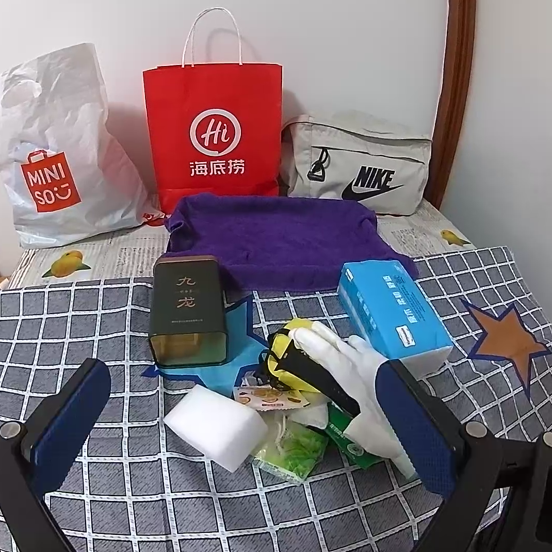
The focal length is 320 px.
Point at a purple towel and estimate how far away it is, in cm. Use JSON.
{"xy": [296, 244], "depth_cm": 51.0}
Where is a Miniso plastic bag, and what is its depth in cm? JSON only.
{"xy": [72, 186], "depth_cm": 42.4}
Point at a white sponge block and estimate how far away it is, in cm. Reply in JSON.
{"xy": [210, 421], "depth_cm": 24.0}
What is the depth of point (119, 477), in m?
0.232
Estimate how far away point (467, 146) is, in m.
0.641
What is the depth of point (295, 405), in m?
0.257
